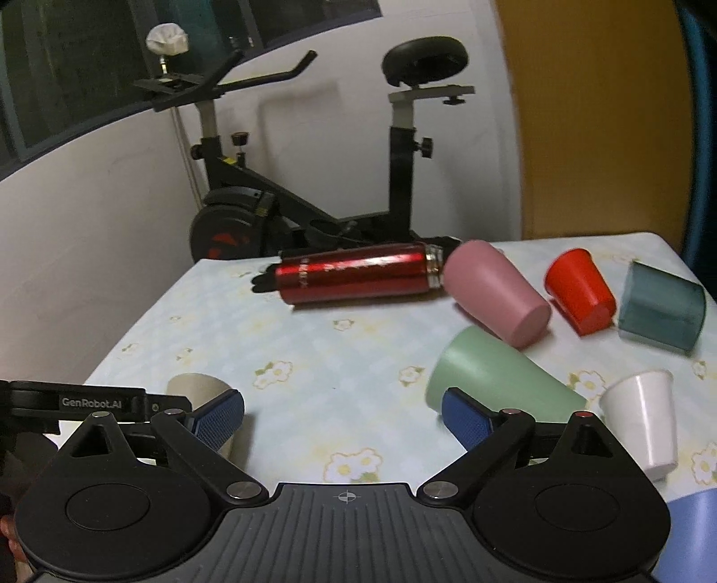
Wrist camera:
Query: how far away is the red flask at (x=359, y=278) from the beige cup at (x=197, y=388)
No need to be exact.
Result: Roughly 21 centimeters
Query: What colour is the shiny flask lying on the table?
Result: The flask is red.
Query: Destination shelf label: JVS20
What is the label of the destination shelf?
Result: JVS20
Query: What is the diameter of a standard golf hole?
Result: About 10.8 centimetres (4.25 inches)
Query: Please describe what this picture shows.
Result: A black gripper is held over a table with a flowered cover, where several coloured cups and a metallic flask are scattered, with an exercise bike behind.
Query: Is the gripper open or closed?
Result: The gripper is open, with its two jaws well apart.
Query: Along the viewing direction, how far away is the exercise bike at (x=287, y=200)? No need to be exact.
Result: Roughly 93 centimeters
